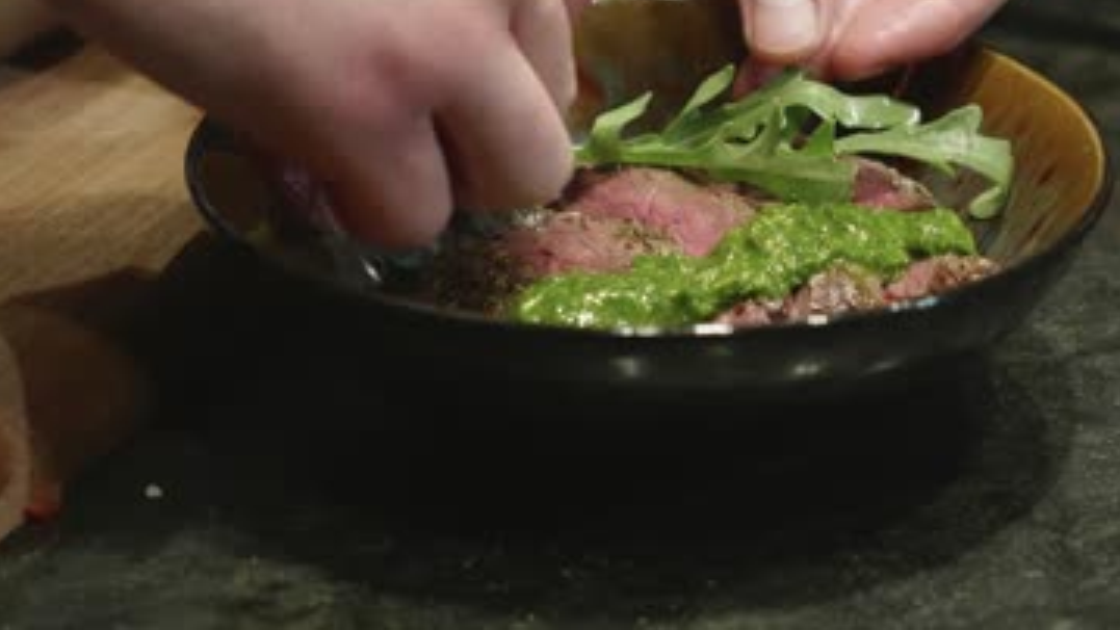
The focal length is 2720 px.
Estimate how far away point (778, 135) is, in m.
0.621
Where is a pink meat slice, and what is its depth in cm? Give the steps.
Pixel: (662, 204)
Edge pixels: (569, 188), (747, 219)
Apparent size = sqrt((747 - 569)**2 + (219 - 188)**2) = 181 px
Actual size ~ 4.1 cm
Distance from the camera = focal length * actual size / apparent size = 2720 * 4.1 / 181 = 61.6 cm
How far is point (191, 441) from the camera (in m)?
0.597
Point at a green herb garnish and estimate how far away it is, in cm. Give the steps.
Pixel: (800, 148)
Edge pixels: (591, 129), (1012, 154)
Apparent size = sqrt((1012 - 591)**2 + (154 - 129)**2) = 422 px
Actual size ~ 9.8 cm
Distance from the camera = focal length * actual size / apparent size = 2720 * 9.8 / 422 = 63.2 cm
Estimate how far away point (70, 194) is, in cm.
66.3
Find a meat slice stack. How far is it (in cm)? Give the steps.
Pixel: (678, 229)
Edge pixels: (447, 254), (990, 266)
Apparent size = sqrt((990 - 447)**2 + (266 - 254)**2) = 543 px
Actual size ~ 12.0 cm
Distance from the camera = focal length * actual size / apparent size = 2720 * 12.0 / 543 = 60.1 cm
